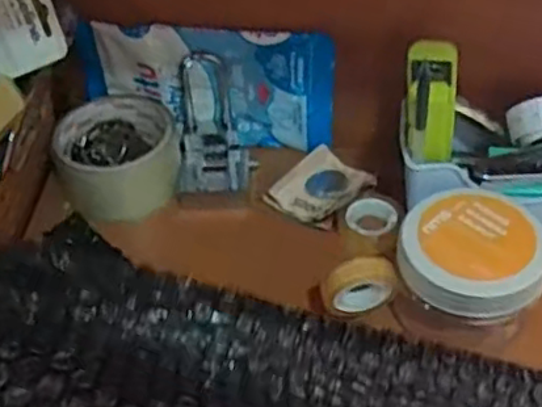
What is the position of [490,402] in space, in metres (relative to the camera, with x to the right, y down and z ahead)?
(0.108, 0.098, 0.374)

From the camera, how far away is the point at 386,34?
543 millimetres

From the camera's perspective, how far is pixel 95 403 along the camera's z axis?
11.67 inches

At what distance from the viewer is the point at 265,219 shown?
0.563 m

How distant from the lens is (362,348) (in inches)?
14.62

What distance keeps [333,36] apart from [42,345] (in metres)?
0.318

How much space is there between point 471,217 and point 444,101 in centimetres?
7.2

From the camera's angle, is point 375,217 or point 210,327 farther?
point 375,217

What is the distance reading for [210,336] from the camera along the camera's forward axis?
0.359 meters

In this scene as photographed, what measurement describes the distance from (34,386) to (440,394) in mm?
189

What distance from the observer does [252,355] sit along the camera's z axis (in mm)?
361

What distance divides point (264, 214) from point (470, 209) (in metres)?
0.159

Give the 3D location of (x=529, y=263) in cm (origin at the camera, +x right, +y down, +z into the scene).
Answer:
(14.8, 3.4, 43.6)

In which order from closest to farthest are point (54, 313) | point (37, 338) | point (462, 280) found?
point (37, 338) → point (54, 313) → point (462, 280)

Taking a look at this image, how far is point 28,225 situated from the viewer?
0.568 meters

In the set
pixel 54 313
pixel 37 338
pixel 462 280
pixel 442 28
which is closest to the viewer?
pixel 37 338

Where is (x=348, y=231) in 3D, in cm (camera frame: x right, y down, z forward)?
(5.4, 2.0, 54.1)

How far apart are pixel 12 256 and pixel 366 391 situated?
172 mm

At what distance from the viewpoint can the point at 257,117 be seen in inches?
23.42

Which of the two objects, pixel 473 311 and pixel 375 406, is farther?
pixel 473 311

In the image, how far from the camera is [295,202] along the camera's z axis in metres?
0.568

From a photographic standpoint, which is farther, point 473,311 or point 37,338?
point 473,311

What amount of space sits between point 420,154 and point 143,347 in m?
0.223
